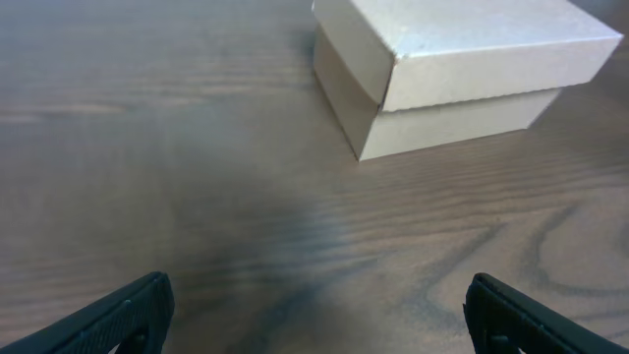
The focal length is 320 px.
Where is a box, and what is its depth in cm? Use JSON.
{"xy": [442, 72], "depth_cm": 20.6}
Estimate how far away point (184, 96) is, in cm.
29.7
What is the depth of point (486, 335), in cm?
8.5
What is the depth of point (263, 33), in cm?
36.8
